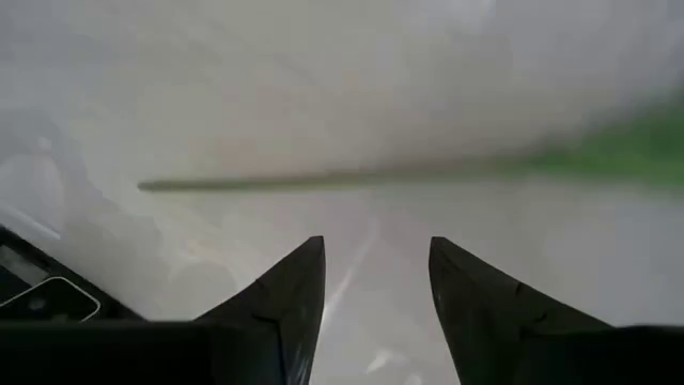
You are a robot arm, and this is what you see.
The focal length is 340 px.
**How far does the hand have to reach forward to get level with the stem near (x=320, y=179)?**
65 millimetres ahead.

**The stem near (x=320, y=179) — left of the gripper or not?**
Yes.

